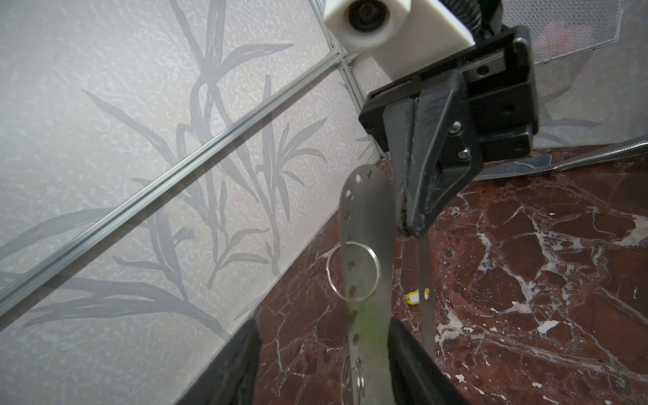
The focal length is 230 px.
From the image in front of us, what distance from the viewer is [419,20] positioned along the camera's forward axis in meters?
0.117

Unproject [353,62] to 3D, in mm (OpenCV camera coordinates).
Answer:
(106, -446, 784)

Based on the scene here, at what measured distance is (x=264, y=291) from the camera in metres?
0.698

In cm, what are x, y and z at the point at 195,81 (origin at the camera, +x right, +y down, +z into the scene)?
(-31.4, -27.7, 55.9)

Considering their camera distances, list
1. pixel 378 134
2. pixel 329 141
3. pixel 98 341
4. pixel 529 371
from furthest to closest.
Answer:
1. pixel 329 141
2. pixel 98 341
3. pixel 529 371
4. pixel 378 134

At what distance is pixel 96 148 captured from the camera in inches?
18.24

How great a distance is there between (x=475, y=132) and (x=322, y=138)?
679 mm

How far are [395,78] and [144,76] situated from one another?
585mm

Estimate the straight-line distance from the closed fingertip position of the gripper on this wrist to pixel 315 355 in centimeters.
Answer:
42.5

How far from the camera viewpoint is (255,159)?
66.1 cm

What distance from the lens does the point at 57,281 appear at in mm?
442

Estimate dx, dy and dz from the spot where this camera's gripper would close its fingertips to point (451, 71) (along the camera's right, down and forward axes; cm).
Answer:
(7.4, -12.1, 3.7)

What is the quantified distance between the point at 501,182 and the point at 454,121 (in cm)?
50.9

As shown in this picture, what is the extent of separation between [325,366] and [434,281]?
0.829 ft

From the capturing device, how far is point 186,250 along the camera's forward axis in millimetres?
571

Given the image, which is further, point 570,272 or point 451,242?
point 451,242

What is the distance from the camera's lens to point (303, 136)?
75.2cm

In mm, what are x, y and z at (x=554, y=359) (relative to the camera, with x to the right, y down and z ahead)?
(286, 183, 281)

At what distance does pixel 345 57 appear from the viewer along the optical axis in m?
0.771

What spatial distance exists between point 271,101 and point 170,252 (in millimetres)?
451

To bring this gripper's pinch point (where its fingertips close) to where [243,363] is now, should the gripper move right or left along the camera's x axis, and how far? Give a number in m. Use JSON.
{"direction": "left", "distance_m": 0.026}

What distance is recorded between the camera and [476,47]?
0.129 meters

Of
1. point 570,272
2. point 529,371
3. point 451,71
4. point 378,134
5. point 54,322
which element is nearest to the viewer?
point 451,71

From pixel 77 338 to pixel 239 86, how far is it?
0.638 meters

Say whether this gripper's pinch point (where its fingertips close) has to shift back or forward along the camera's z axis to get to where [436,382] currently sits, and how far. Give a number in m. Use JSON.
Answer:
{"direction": "back", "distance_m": 0.032}

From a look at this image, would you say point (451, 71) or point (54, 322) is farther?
point (54, 322)
